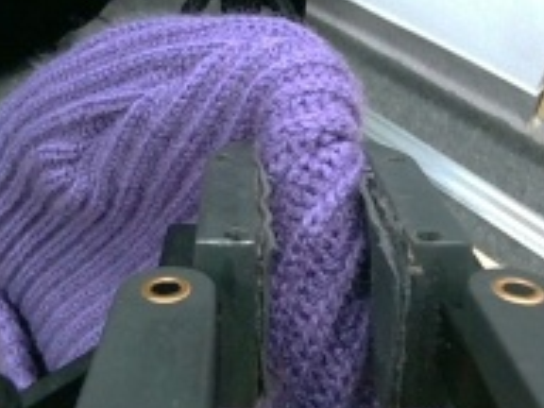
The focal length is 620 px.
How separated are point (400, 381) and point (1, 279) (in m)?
0.133

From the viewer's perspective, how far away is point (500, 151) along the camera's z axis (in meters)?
1.417

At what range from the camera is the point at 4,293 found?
0.178 metres

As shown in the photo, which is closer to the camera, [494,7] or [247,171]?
[247,171]

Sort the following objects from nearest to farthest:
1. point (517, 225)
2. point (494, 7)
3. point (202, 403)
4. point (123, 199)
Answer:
1. point (202, 403)
2. point (123, 199)
3. point (517, 225)
4. point (494, 7)

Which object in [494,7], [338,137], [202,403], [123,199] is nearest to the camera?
[202,403]

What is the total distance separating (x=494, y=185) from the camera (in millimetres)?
1350

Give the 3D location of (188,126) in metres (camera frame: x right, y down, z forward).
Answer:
(-0.019, -0.017, 0.135)

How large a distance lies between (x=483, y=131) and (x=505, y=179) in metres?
0.152

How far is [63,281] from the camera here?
0.167 m

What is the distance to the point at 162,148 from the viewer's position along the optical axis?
0.139 meters

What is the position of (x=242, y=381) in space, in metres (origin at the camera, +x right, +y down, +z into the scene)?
(-0.004, 0.023, 0.082)

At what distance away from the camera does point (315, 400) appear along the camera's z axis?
93mm

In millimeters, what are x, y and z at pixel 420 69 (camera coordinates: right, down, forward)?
(390, -356, 1611)

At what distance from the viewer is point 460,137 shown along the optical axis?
1.445 m

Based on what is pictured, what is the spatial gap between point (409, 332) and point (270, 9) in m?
1.527

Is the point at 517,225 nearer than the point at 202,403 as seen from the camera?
No

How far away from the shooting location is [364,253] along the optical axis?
95mm

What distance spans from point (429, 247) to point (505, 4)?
1.460 m

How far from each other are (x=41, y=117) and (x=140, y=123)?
1.43 inches

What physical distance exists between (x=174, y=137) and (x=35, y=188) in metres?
0.049

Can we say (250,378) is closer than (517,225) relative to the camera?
Yes

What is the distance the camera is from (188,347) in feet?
0.202
